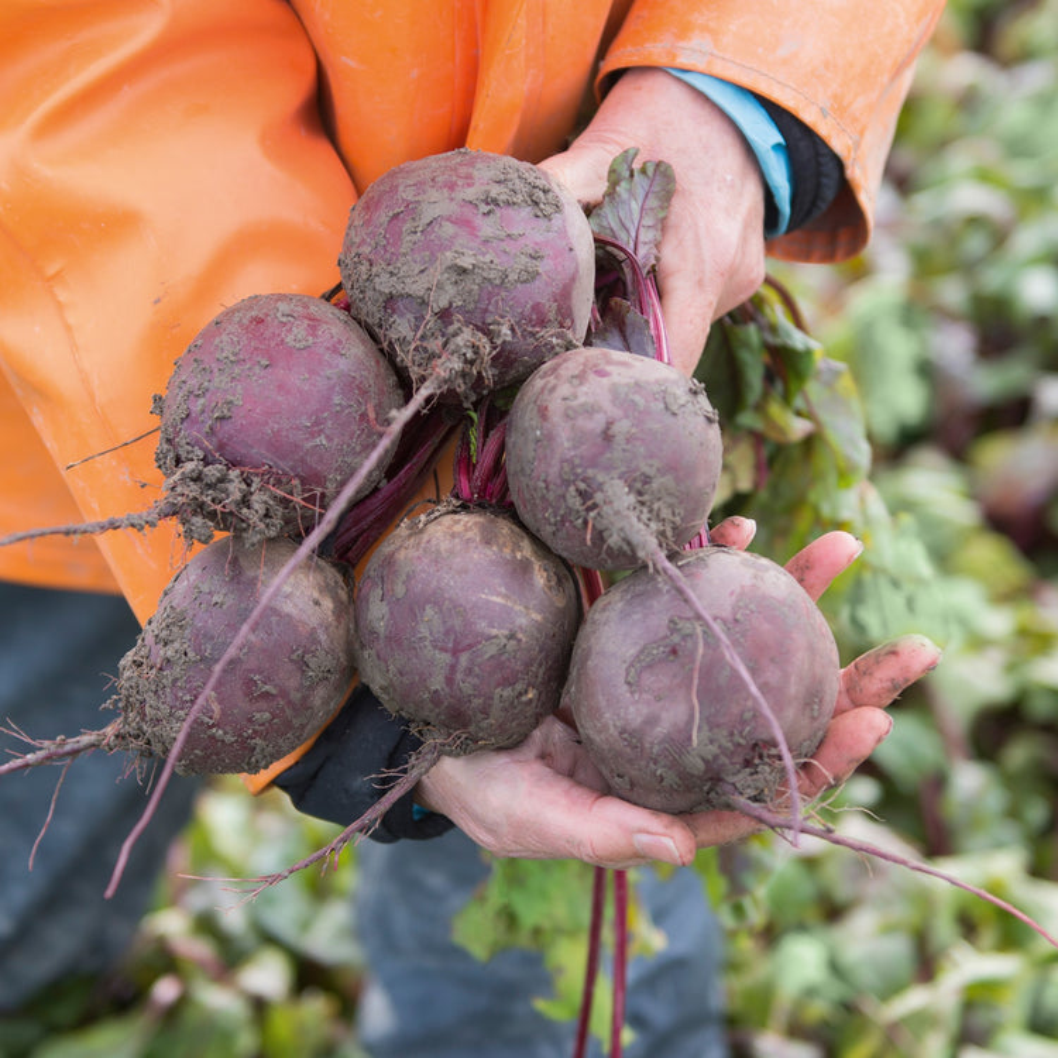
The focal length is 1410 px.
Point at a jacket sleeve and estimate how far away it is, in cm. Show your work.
Pixel: (359, 772)
Endpoints: (319, 734), (433, 837)
Size in the image = √((433 - 319)² + (837 - 734)²) = 154 px
Actual size ≈ 6.1 cm
Depth = focal length × actual size / size in the image = 1410 × 6.1 / 154 = 55.9 cm
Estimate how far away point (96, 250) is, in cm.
51.8
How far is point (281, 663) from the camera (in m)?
0.489
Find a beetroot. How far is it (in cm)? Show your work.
Pixel: (693, 683)
Endpoints: (591, 754), (817, 610)
Size in the image = √((817 - 591)² + (754 - 610)²) = 268 px
Actual size ≈ 9.0 cm
Depth = focal length × actual size / size in the image = 1410 × 9.0 / 268 = 47.4 cm
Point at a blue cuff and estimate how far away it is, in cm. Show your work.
Pixel: (755, 137)
Endpoints: (696, 71), (789, 222)
Size in the image = √((789 - 696)² + (222 - 71)²) = 177 px
Actual size ≈ 7.1 cm
Depth = focal length × actual size / size in the image = 1410 × 7.1 / 177 = 56.6 cm
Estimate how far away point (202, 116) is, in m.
0.530
